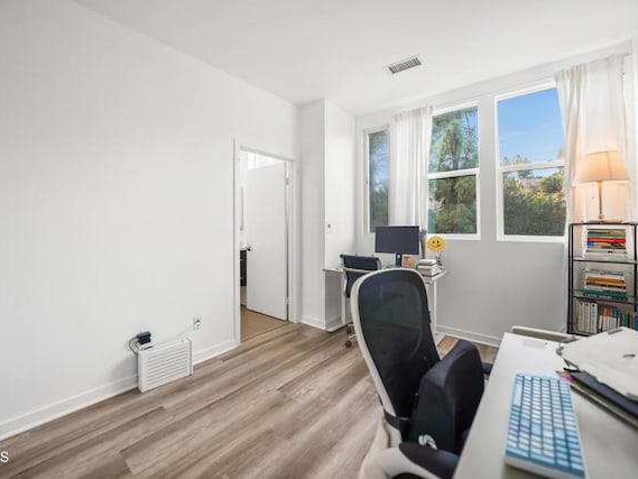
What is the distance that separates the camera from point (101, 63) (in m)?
2.20

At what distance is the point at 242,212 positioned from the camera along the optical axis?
5158mm

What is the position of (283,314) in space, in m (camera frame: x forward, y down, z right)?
(3.94, 1.03, -0.49)

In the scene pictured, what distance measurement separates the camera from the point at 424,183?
138 inches

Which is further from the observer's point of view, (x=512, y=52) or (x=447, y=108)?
(x=447, y=108)

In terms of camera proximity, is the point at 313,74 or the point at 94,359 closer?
the point at 94,359

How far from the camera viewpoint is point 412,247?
3305mm

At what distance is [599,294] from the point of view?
242 cm

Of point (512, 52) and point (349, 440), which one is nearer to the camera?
point (349, 440)

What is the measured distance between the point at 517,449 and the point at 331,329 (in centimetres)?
306

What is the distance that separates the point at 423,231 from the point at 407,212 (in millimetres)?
361

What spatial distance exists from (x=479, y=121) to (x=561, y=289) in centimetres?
193

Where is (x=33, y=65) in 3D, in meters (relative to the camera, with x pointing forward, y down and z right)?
(1.91, -1.15, -1.89)

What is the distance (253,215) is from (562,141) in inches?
146

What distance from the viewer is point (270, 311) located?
4094 millimetres

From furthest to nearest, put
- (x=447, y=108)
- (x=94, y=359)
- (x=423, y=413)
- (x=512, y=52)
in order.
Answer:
(x=447, y=108) > (x=512, y=52) > (x=94, y=359) > (x=423, y=413)

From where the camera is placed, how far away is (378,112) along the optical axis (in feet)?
13.1

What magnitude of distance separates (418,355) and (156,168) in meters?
2.50

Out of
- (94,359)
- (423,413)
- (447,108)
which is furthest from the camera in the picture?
(447,108)

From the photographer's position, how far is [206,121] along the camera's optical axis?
286 centimetres

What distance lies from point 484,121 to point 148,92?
3.36m

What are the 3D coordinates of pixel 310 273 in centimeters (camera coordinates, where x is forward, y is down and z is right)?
(383, 45, -12)

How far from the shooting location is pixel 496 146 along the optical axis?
10.3ft
